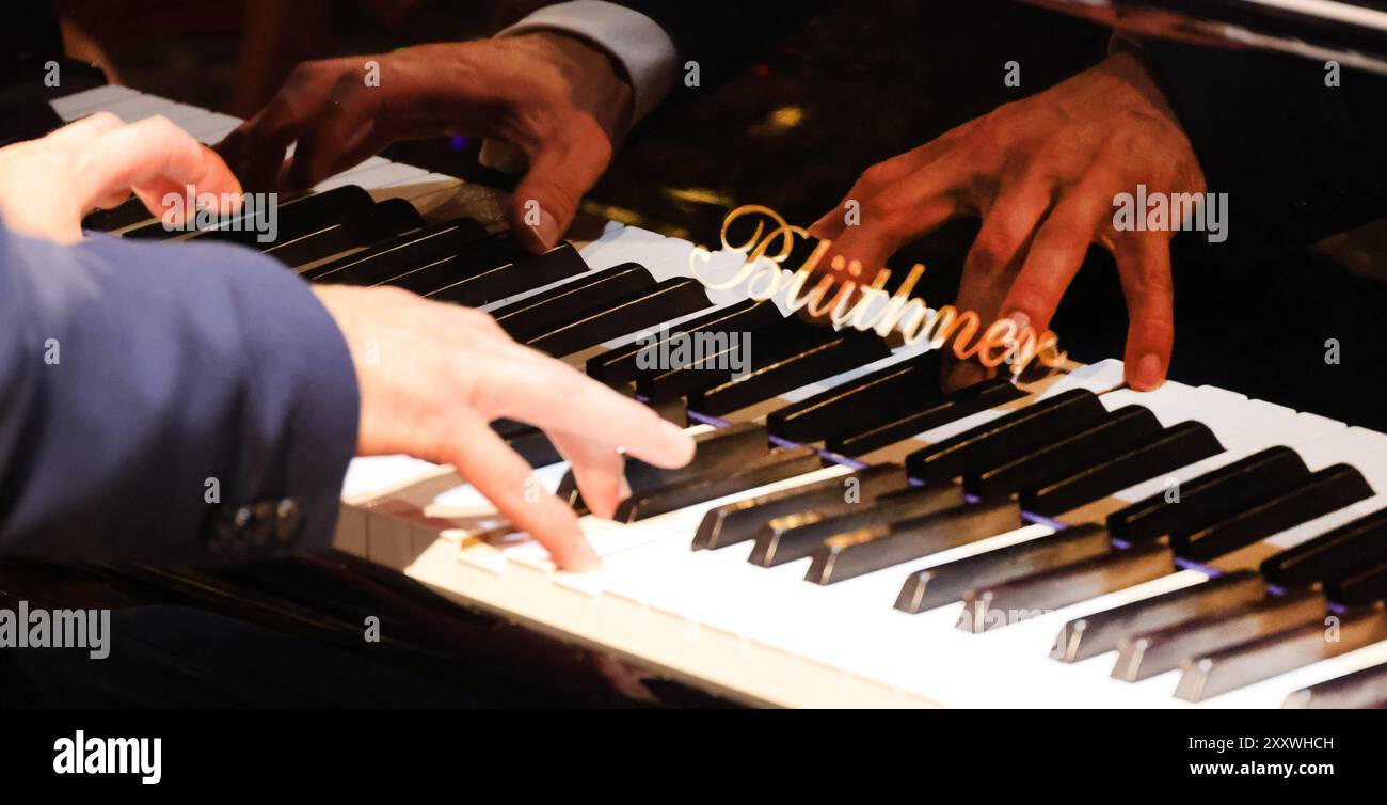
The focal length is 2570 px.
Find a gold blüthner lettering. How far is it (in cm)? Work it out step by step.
Location: (867, 296)
Endpoints: (698, 246), (1064, 362)
Span in pixels = √((1064 - 698)² + (362 - 246)²) = 384 px
True span ≈ 13.5 cm
Distance from the camera = focal length · true span / span in pixels = 2570 · 13.5 / 384 = 90.4 cm
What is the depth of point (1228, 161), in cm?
84.6
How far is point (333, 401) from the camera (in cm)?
75.5
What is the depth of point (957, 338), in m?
0.885
